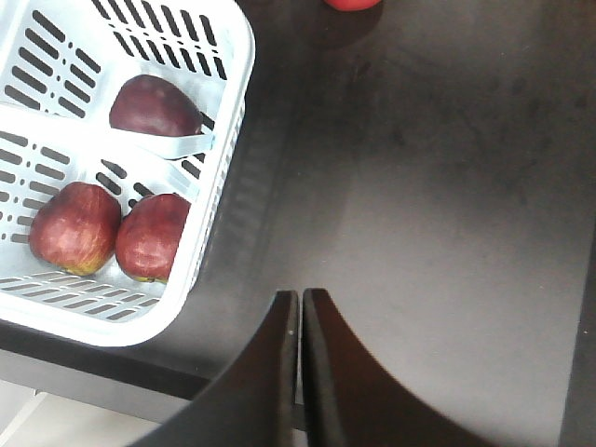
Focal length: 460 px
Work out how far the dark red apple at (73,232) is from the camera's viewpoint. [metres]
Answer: Approximately 0.412 metres.
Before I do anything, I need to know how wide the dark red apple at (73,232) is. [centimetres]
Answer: That'd be about 7.0 centimetres.
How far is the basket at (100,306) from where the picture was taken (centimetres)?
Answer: Looks like 35.6 centimetres.
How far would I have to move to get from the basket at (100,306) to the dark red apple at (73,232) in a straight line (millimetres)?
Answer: Roughly 92 millimetres.
